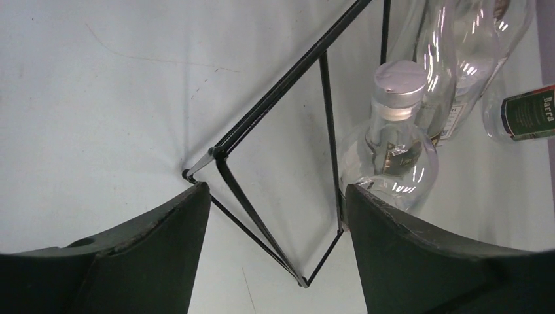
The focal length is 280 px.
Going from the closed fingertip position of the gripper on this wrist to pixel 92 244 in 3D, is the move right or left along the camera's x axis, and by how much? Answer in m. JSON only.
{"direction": "left", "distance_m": 0.047}

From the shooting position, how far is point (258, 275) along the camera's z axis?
1.094 ft

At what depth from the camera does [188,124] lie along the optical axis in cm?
32.0

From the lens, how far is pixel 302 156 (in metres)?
0.374

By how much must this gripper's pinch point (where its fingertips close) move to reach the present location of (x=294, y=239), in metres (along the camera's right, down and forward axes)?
(0.022, 0.086, 0.208)

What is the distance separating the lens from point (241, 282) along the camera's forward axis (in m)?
0.325

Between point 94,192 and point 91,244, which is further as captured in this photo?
point 94,192

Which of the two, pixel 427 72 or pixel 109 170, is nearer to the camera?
pixel 427 72

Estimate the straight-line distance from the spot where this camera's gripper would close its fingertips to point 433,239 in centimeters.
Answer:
8.5

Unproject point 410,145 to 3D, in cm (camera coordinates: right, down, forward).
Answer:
(11.0, -1.0, 23.4)

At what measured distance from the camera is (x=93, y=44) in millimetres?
291

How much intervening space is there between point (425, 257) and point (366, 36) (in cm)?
44.3

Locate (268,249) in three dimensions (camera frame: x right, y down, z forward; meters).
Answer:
(-0.013, 0.111, 0.339)

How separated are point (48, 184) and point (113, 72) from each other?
12.7 cm

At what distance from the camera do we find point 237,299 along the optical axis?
0.321 metres

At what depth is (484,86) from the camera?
32.8 centimetres

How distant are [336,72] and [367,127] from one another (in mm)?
196

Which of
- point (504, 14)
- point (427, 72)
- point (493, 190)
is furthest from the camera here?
point (493, 190)

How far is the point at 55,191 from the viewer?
0.265 meters

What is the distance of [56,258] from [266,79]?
33.7 centimetres

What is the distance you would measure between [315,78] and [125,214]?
290 mm

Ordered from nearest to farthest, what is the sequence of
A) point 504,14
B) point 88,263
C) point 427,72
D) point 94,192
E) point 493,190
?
point 88,263 < point 427,72 < point 94,192 < point 504,14 < point 493,190

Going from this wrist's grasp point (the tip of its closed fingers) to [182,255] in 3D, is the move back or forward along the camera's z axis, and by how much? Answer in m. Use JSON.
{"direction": "back", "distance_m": 0.040}

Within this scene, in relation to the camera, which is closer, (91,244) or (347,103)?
(91,244)

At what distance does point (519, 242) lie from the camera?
0.541 metres

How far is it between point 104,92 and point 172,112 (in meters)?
0.069

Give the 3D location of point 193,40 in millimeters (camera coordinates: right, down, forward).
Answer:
(-102, -140, 333)
